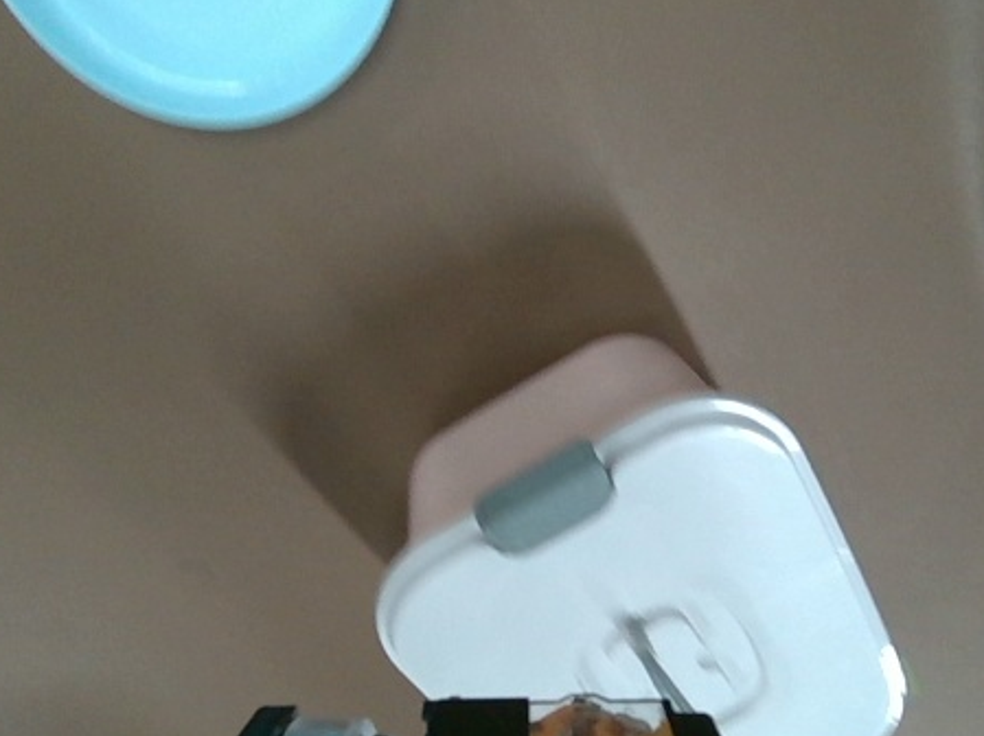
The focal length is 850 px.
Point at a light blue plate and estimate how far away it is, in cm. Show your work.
Pixel: (202, 20)
Endpoints: (23, 23), (382, 23)
Size in pixels = 382 - 23 = 359 px
Physical size ≈ 15.9 cm
Depth = focal length × physical size / size in pixels = 850 × 15.9 / 359 = 37.6 cm
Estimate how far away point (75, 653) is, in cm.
59.3
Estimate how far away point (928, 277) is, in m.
0.557
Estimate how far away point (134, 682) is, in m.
0.618
